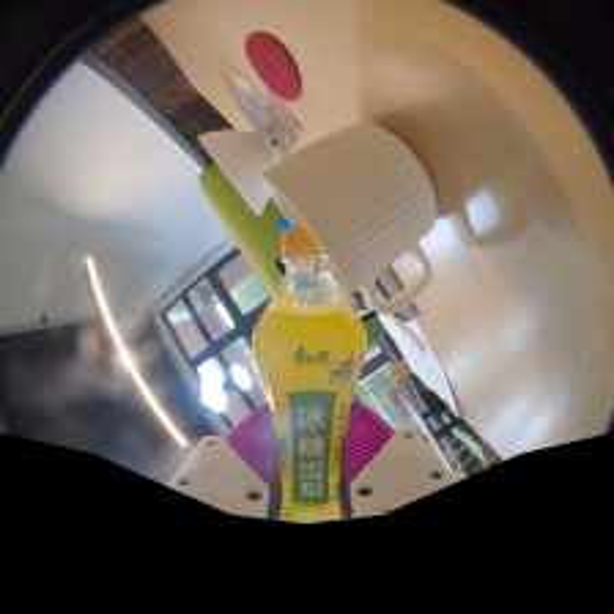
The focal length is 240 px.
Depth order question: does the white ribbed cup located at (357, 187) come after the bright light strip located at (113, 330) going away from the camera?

No

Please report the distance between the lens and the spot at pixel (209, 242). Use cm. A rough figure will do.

277 centimeters

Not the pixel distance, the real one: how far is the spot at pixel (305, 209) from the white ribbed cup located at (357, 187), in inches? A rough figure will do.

1 inch

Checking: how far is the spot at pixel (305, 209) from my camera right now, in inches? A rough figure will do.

4 inches

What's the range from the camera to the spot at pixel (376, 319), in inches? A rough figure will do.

45 inches

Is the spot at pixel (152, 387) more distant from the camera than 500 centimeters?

No

